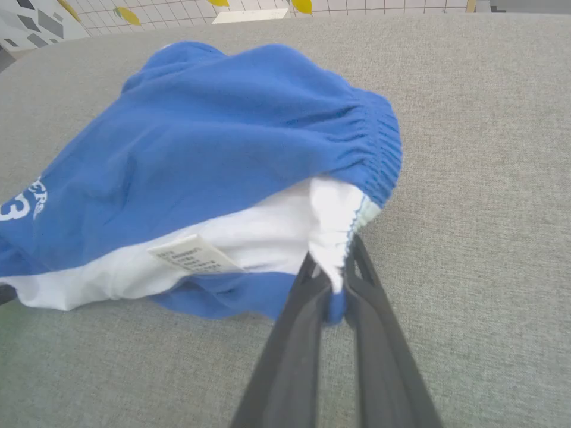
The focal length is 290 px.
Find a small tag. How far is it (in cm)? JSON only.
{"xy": [190, 254], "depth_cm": 12.2}
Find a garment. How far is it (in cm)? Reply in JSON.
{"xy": [227, 174], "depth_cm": 11.2}
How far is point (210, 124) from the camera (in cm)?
11.2
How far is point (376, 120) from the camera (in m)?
0.104
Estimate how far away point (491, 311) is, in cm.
14.7
